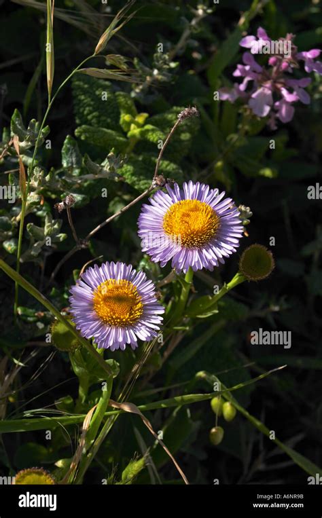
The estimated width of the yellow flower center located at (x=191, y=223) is 22 millimeters.
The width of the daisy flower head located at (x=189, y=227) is 40 millimeters.
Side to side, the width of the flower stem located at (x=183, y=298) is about 3 millimeters.
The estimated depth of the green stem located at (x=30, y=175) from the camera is 403 millimeters.
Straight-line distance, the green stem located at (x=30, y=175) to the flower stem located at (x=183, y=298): 79 millimeters.
